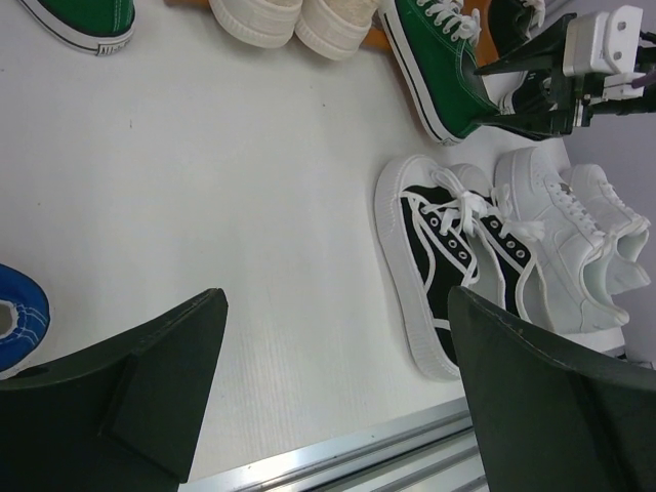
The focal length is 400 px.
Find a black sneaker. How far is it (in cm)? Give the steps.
Location: (422, 200)
Opposite edges: (412, 353), (436, 163)
Size in the image = sqrt((436 - 412)**2 + (353 - 163)**2) = 192 px
Real size ~ 20.9 cm
Depth = focal length * real size / size in the image = 400 * 20.9 / 192 = 43.5 cm
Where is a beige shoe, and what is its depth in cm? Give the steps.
Location: (260, 23)
Opposite edges: (220, 24), (294, 24)
Size in the image = 294 - 220 = 74 px
Real size ~ 6.7 cm
Depth = focal length * real size / size in the image = 400 * 6.7 / 74 = 36.2 cm
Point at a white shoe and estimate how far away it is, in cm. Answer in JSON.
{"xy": [575, 251], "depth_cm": 48.6}
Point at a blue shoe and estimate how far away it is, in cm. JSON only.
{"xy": [24, 301], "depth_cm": 20.4}
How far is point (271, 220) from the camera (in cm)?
36.8
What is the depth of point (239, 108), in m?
0.382
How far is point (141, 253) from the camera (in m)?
0.300
